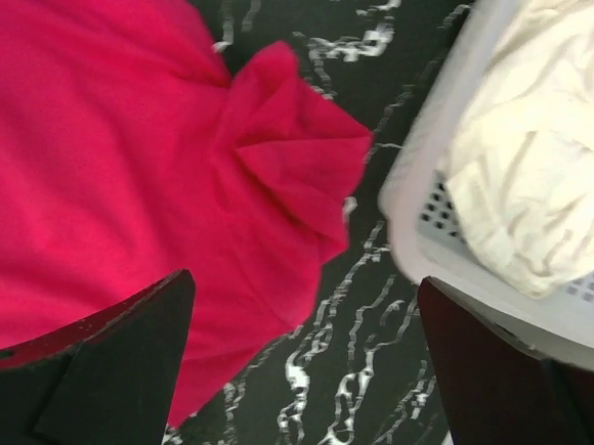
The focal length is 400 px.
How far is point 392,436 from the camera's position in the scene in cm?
36.5

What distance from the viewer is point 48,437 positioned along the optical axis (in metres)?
0.068

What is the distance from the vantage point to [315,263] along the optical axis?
0.970ft

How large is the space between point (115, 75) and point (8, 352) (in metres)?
0.215

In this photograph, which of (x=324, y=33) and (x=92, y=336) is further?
(x=324, y=33)

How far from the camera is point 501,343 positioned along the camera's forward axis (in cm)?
8.5

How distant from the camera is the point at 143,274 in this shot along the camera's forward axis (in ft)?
0.897

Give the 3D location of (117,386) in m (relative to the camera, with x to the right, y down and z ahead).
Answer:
(-0.042, 0.038, 0.092)

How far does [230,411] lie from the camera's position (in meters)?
0.318

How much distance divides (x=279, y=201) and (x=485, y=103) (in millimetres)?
171

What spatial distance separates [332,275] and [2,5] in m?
0.271

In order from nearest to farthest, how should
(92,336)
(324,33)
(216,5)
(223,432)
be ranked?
(92,336), (216,5), (324,33), (223,432)

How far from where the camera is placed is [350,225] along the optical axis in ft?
1.055

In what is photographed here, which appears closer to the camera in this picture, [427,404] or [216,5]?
[216,5]

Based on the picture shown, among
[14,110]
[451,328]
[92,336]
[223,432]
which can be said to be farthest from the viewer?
[223,432]

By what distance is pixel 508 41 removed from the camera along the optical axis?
30.4 cm

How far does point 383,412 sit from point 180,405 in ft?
0.598

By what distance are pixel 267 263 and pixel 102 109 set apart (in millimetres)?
146

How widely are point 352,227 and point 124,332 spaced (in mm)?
243

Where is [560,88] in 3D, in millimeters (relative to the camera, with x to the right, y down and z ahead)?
(196, -100, 293)

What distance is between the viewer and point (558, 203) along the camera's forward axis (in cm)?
32.1

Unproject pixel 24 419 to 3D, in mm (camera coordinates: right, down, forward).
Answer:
(-43, 31, 62)

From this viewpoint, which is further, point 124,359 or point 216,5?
point 216,5
